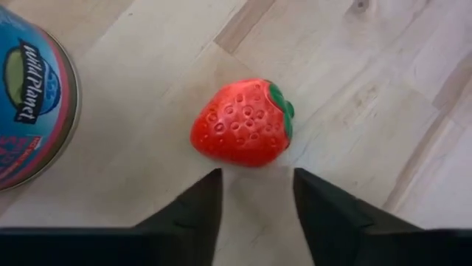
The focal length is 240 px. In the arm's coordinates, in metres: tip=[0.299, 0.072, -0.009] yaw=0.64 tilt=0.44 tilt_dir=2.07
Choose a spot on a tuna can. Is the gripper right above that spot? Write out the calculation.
Tuna can: at (38, 82)
Spot straight below the gripper: (257, 175)
Gap right in the image: about -0.088 m
Gap up in the image: about 0.038 m
Image right, in the arm's axes = (cos(yaw), sin(yaw)) = (cos(0.64), sin(0.64)) = (0.802, 0.597)
Image up, in the arm's axes = (-sin(yaw), cos(yaw)) = (-0.597, 0.802)
Move = gap right * image right + gap up * image up = -0.088 * (0.802, 0.597) + 0.038 * (-0.597, 0.802) = (-0.093, -0.022) m
Target = tip + move = (0.299, 0.072) + (-0.093, -0.022) = (0.206, 0.050) m
Length of the move = sqrt((-0.093)^2 + (-0.022)^2) = 0.096 m
Lined up (within 0.02 m)? 0.096 >= 0.02, so no
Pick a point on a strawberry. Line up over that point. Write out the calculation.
Strawberry: at (241, 129)
Spot straight below the gripper: (257, 175)
Gap right in the image: about -0.009 m
Gap up in the image: about 0.021 m
Image right, in the arm's axes = (cos(yaw), sin(yaw)) = (cos(0.64), sin(0.64)) = (0.802, 0.597)
Image up, in the arm's axes = (-sin(yaw), cos(yaw)) = (-0.597, 0.802)
Move = gap right * image right + gap up * image up = -0.009 * (0.802, 0.597) + 0.021 * (-0.597, 0.802) = (-0.020, 0.011) m
Target = tip + move = (0.299, 0.072) + (-0.020, 0.011) = (0.279, 0.083) m
Length of the move = sqrt((-0.020)^2 + 0.011^2) = 0.023 m
Lined up before the move (within 0.02 m)? 0.023 >= 0.02, so no
